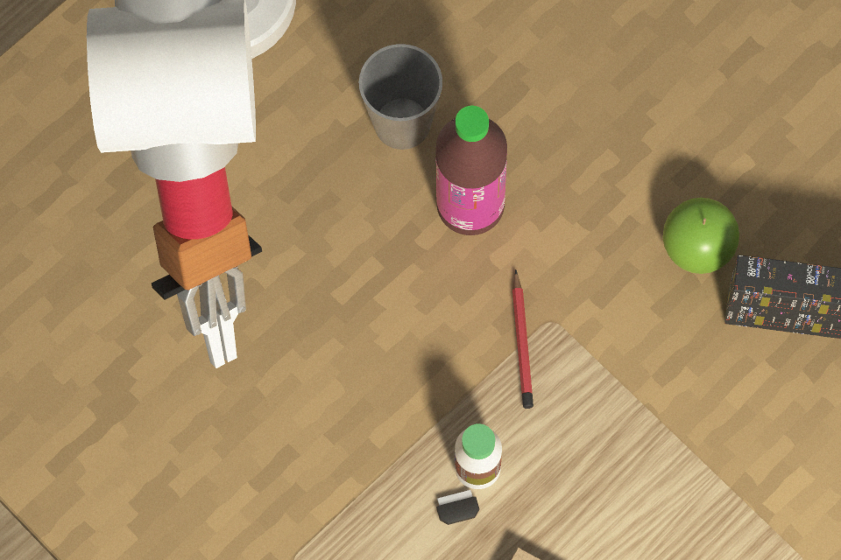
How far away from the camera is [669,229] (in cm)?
276.1

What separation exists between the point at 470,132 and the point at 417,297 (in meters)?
0.23

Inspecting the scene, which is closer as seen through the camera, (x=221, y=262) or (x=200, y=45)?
(x=200, y=45)

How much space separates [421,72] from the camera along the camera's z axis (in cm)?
280.1

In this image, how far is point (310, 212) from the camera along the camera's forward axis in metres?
2.83

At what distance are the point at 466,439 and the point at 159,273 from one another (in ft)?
1.19

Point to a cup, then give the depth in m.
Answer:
[400, 94], 2.851 m

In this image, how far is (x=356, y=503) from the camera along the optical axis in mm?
2727

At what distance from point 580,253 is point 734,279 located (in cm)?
17.3

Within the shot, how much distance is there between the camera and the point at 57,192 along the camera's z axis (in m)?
2.83

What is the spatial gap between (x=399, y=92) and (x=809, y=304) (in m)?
0.46

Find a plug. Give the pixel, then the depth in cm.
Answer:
(457,507), 271.5 cm

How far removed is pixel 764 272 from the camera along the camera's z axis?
2696mm

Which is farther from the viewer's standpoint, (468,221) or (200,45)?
(468,221)

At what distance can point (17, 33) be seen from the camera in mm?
3920

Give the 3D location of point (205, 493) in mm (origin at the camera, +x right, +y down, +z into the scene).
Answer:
(-200, 199, 2732)

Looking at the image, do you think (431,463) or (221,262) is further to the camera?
(431,463)

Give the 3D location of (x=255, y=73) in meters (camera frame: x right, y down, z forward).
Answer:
(-0.162, -0.202, 2.874)

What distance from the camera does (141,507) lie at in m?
2.73
